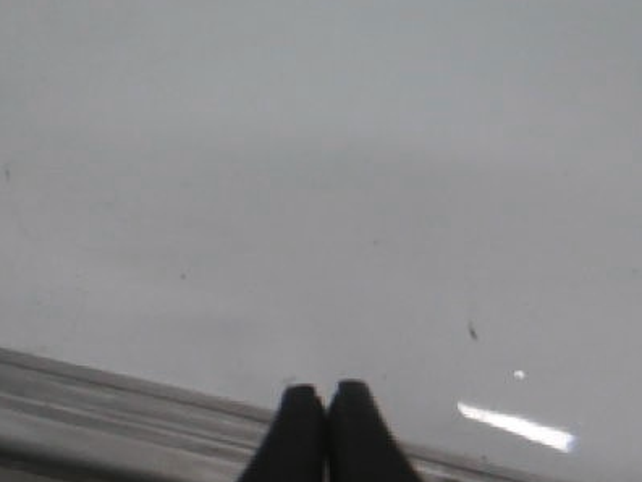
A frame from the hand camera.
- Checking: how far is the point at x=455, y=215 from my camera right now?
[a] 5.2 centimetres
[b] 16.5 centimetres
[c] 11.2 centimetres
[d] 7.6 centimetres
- b
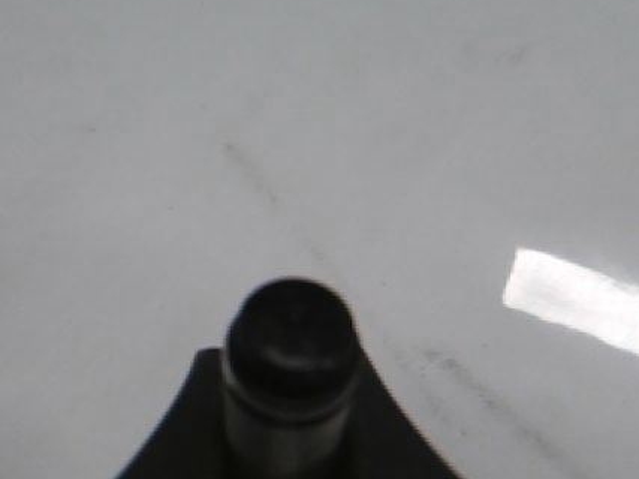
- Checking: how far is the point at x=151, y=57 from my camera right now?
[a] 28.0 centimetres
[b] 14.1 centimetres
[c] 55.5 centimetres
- a
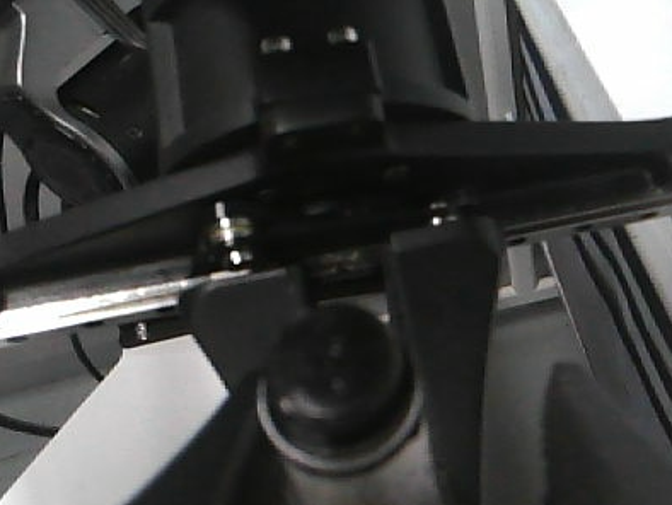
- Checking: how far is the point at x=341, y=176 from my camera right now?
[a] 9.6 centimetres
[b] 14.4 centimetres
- b
